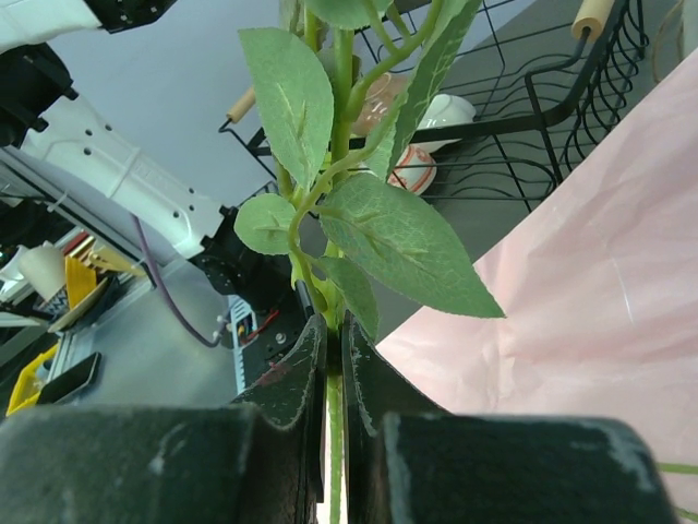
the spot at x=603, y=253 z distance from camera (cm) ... 30.3
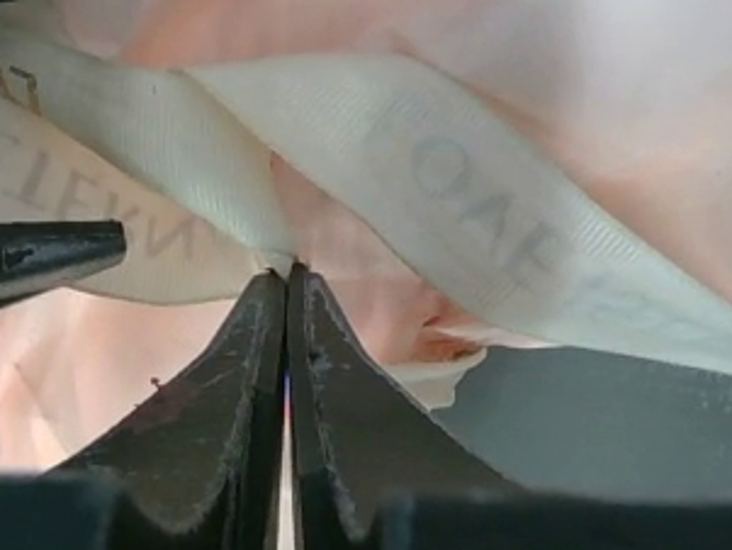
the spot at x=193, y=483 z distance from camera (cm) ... 7.4
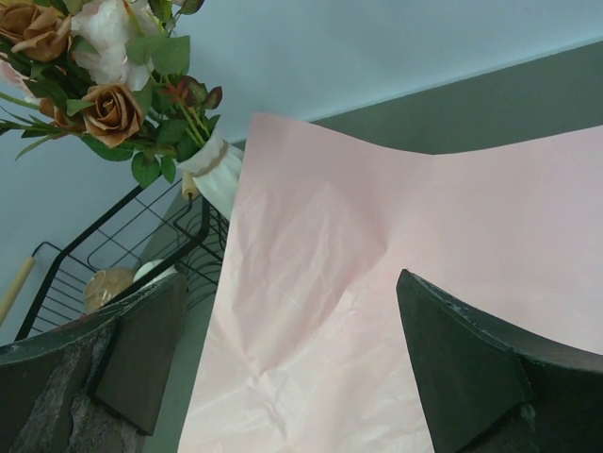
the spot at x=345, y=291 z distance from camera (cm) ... 48.2
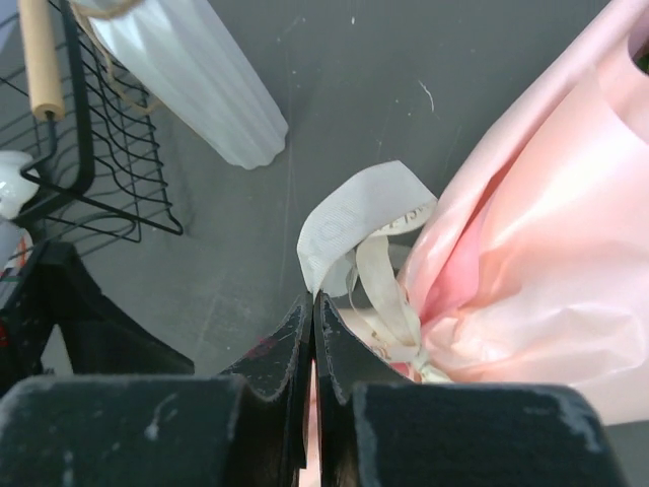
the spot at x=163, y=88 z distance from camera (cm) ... 30.0
